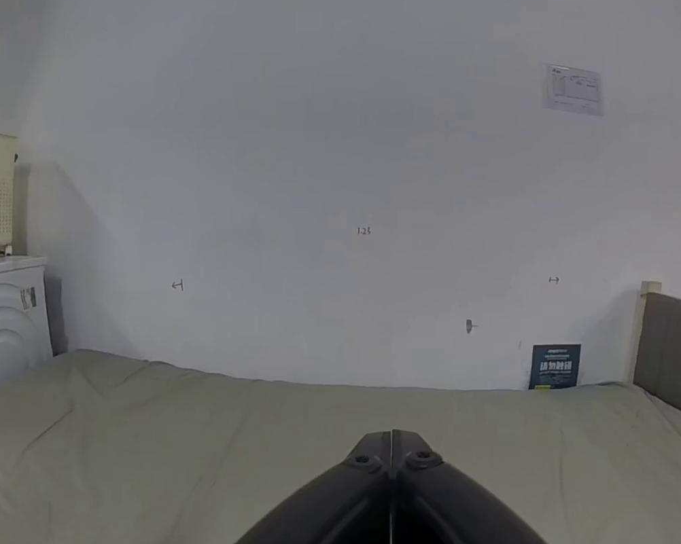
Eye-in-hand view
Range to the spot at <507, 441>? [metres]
0.750 m
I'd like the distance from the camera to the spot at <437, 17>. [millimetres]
1061 mm
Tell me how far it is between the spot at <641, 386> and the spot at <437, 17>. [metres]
1.353 m
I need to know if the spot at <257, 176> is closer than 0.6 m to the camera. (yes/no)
no
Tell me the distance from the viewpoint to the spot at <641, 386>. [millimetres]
902 mm
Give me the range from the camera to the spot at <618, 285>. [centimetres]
105.0 cm
